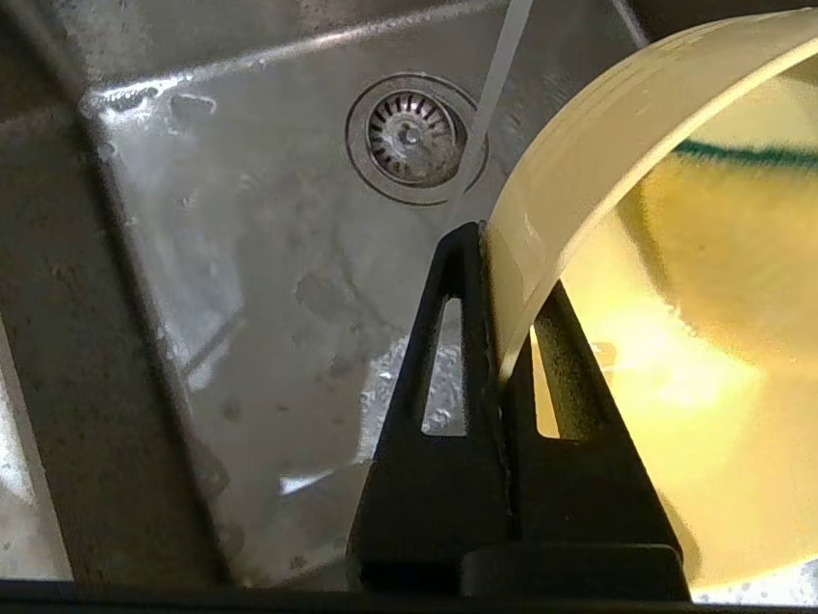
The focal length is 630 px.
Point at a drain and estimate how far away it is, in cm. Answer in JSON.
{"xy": [409, 114], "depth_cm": 51.6}
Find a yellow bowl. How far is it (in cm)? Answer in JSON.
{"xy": [811, 405], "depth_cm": 14.7}
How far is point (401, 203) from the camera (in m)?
0.50
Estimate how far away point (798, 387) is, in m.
0.15
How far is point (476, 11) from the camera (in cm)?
54.7
